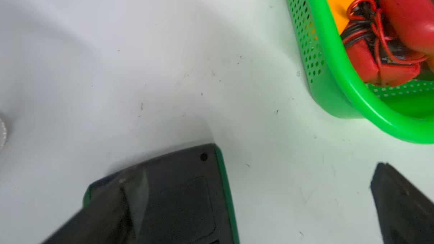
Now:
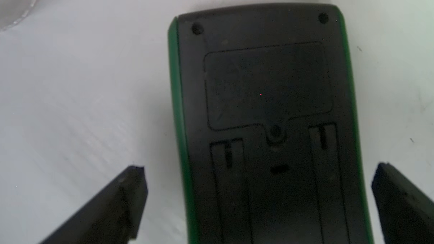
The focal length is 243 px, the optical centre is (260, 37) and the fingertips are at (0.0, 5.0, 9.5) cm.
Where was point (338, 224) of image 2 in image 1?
out of view
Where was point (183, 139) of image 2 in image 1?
out of view
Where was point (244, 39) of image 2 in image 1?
[144, 189]
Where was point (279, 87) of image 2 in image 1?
[172, 222]
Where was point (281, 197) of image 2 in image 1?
out of view
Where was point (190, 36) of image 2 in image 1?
[100, 199]
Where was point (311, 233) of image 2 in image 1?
out of view
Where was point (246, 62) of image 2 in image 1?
[145, 209]
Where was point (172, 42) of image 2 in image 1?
[86, 207]
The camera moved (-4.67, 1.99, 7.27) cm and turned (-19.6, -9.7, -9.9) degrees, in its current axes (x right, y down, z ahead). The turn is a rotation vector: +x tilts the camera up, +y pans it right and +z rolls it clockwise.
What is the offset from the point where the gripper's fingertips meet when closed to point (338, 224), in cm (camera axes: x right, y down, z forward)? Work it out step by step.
Same point in image 1: out of view, so can't triangulate
Depth ≈ 10.4 cm
Right of the camera ≈ 3.4 cm
Down from the camera ≈ 7.5 cm
Offset = (right, down, depth) − fingertips = (3.4, 7.5, 10.4) − (0.0, 5.0, 9.5) = (3.4, 2.5, 0.9) cm
Between the fingers? no
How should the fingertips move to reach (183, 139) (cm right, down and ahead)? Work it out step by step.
Same point in image 1: out of view, so can't triangulate
Depth ≈ 9.9 cm
Right of the camera ≈ -3.1 cm
Down from the camera ≈ 3.9 cm
Offset = (right, down, depth) − fingertips = (-3.1, 3.9, 9.9) − (0.0, 5.0, 9.5) = (-3.1, -1.1, 0.4) cm
Between the fingers? maybe
